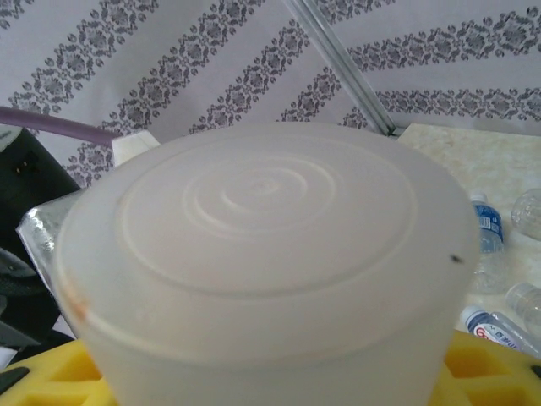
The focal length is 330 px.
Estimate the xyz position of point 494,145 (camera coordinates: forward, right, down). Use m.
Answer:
(0.623, 0.423, -0.116)

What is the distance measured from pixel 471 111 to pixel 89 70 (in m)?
0.744

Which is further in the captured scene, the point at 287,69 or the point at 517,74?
the point at 287,69

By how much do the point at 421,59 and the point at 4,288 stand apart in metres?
0.707

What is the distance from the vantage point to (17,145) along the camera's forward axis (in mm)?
156

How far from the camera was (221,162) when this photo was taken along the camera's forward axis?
0.072 metres

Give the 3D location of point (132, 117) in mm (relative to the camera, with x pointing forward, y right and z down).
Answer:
(681, -285, -184)

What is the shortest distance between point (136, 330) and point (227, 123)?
0.749 metres

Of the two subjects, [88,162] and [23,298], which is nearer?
[23,298]

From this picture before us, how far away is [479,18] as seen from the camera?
1.579 feet

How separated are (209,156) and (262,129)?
0.016 m

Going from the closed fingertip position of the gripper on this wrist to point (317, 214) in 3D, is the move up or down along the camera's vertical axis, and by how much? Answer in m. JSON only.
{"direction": "up", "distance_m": 0.034}

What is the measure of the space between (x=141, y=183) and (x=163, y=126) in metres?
0.692

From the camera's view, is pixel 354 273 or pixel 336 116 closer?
pixel 354 273

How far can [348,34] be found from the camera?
0.724 metres

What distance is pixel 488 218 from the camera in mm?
483

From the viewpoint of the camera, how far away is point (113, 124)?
67.2 centimetres

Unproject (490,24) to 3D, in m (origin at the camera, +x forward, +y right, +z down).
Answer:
(0.478, 0.320, -0.265)

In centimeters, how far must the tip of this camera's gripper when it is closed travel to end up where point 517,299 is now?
44.6

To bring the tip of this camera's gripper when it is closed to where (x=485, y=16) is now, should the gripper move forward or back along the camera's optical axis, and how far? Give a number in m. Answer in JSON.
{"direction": "forward", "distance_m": 0.381}

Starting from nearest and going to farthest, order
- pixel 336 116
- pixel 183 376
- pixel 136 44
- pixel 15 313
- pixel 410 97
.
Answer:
pixel 183 376 < pixel 15 313 < pixel 136 44 < pixel 410 97 < pixel 336 116

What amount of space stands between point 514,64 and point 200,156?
61.3cm

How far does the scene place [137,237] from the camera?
5.6cm

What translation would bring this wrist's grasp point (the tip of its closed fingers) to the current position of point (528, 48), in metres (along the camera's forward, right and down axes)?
(0.374, 0.365, -0.259)

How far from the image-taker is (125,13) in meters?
0.621

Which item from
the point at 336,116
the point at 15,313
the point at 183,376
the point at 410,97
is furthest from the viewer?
the point at 336,116

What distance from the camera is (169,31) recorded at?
658mm
